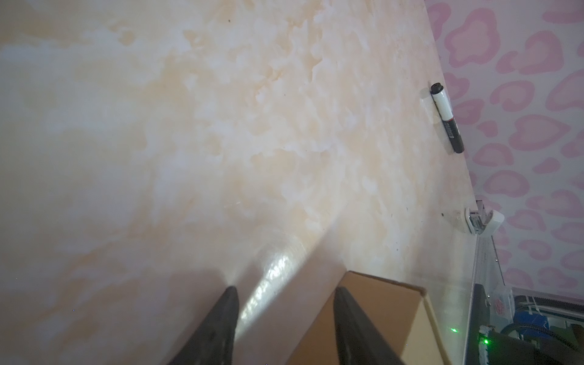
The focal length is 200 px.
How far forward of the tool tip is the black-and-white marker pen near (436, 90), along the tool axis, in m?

It's 0.287 meters.

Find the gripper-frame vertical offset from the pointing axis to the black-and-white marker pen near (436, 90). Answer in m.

Move the gripper 0.065 meters up.

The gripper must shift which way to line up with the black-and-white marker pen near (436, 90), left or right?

Right for the black-and-white marker pen near (436, 90).

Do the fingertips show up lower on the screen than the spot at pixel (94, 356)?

No.

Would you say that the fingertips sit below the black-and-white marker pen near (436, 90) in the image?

Yes.

